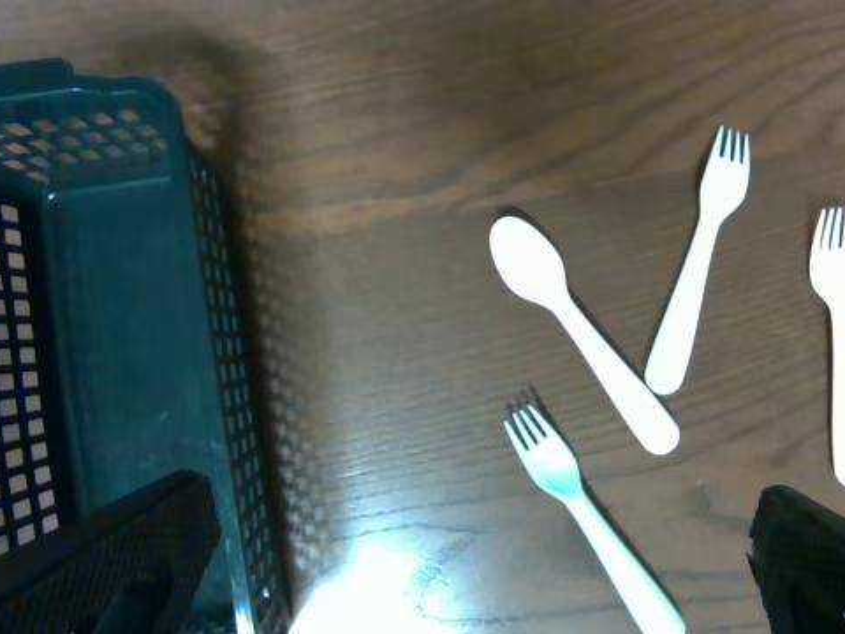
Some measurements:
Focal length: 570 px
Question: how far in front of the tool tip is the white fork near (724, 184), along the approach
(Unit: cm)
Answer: 25.5 centimeters

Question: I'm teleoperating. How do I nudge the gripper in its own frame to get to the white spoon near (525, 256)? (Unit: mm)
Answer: Right 24 millimeters; down 31 millimeters; forward 230 millimeters

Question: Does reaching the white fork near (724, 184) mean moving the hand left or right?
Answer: Right

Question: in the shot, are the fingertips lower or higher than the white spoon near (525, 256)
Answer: Lower

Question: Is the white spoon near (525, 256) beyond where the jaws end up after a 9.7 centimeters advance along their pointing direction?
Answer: Yep

